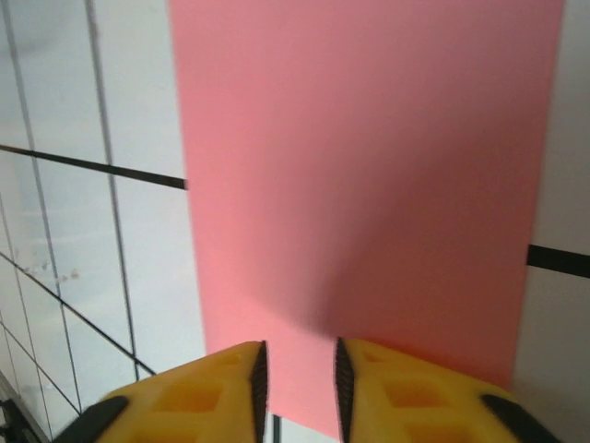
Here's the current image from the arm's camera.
further back: the surface at x=489, y=329 or the surface at x=289, y=372 - the surface at x=289, y=372
the surface at x=102, y=107 distance to camera - 6 inches
the surface at x=431, y=65 depth from viewpoint - 3 inches
